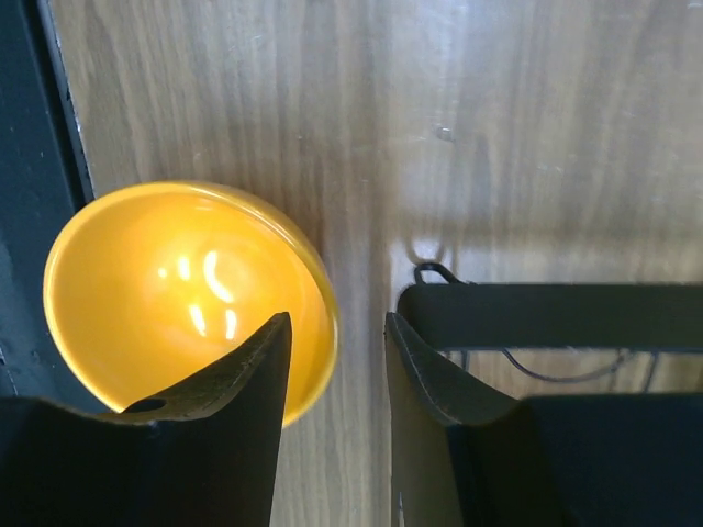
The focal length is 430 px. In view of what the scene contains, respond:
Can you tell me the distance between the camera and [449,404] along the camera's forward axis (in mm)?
72

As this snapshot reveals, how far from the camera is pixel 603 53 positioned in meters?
0.17

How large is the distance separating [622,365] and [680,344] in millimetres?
98

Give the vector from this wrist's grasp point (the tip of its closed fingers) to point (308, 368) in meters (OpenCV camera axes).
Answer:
(-0.013, 0.022, 0.027)

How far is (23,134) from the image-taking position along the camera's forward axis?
192 mm

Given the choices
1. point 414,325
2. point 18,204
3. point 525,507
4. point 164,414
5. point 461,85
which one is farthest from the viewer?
point 18,204

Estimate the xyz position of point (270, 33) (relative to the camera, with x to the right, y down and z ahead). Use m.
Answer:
(-0.034, -0.094, 0.173)

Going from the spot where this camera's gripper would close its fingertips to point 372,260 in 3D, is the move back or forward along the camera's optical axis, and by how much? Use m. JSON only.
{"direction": "forward", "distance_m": 0.061}

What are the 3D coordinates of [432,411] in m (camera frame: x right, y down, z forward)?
(0.012, 0.023, 0.067)

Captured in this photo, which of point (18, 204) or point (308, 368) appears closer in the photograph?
point (308, 368)

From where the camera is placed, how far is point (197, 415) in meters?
0.07

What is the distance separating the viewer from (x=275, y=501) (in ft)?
0.92

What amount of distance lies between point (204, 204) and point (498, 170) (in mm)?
128

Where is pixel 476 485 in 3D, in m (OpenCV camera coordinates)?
(0.014, 0.025, 0.049)

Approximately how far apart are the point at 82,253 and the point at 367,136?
0.12 meters

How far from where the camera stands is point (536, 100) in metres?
0.18

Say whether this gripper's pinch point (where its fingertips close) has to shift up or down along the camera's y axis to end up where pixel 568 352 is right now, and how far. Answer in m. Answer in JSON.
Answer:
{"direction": "down", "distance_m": 0.026}

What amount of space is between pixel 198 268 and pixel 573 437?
0.619 ft

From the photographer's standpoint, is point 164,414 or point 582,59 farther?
point 582,59

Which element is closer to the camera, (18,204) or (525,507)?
(525,507)

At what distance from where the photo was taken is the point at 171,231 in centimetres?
18.5

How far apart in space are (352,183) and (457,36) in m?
0.07

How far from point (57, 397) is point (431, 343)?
0.765 feet

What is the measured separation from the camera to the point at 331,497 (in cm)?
27.6

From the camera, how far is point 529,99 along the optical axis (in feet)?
0.59

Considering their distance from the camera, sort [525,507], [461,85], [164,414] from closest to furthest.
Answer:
[525,507] → [164,414] → [461,85]

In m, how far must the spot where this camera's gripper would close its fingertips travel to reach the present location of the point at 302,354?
0.04
